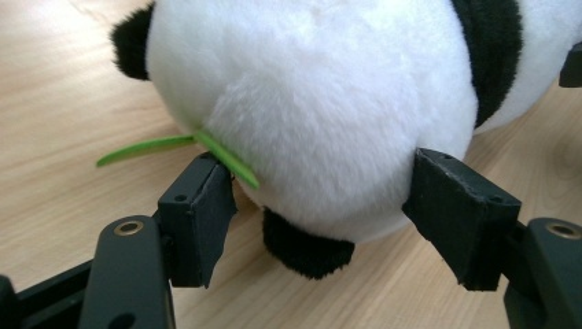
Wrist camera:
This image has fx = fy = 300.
### For this image, determine the depth of pixel 220,107. Give it in inches. No need to be exact. Number only.
4

### Depth to the green leaf at pixel 170,145, please. Give it in inches. No need to be exact. Number only.
7

### Is pixel 51,257 nearer the camera than pixel 460,243 is?
Nope

### Is it the case that pixel 345,283 is closer to the camera than pixel 515,258?
Nope

### What distance separates pixel 305,99 from the camera? Give it in inches. No need to be exact. Number only.
4

### Pixel 515,258 to the green leaf at pixel 170,145, how far? Give it in inches. No need to be exact. Number only.
6

